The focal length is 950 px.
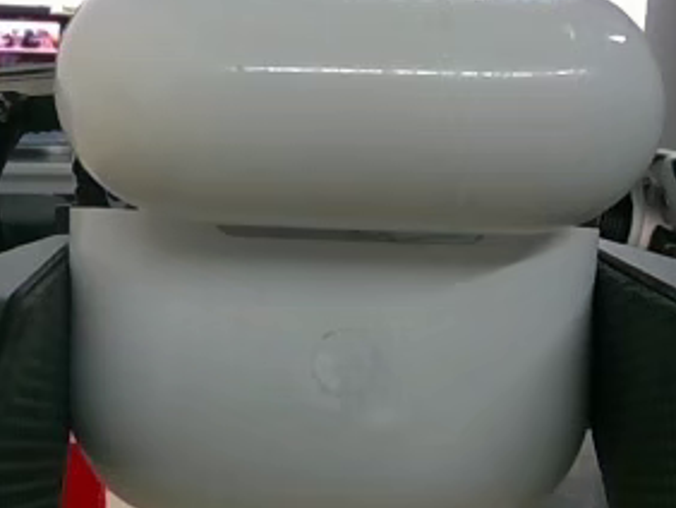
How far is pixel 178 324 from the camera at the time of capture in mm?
85

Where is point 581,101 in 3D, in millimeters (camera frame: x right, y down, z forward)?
(19, -12, 77)

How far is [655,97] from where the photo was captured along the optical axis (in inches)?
3.16

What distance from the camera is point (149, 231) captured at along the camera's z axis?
8.5cm

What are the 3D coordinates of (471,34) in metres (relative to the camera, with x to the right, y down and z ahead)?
(0.011, -0.018, 0.078)

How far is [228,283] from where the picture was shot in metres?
0.09

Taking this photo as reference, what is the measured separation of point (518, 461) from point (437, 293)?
0.02m

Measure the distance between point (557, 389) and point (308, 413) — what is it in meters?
0.02

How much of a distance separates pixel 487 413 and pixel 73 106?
1.79 inches

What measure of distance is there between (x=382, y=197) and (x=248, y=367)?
0.02 meters

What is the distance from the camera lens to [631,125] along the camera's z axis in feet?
0.26

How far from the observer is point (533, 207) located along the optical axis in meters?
0.08

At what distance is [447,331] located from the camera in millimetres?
86

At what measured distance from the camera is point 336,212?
8.0 centimetres

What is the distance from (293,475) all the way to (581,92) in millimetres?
42

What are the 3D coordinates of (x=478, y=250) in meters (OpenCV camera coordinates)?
(0.012, 0.000, 0.087)

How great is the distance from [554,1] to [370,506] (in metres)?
0.05

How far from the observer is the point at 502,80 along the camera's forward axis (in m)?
0.08
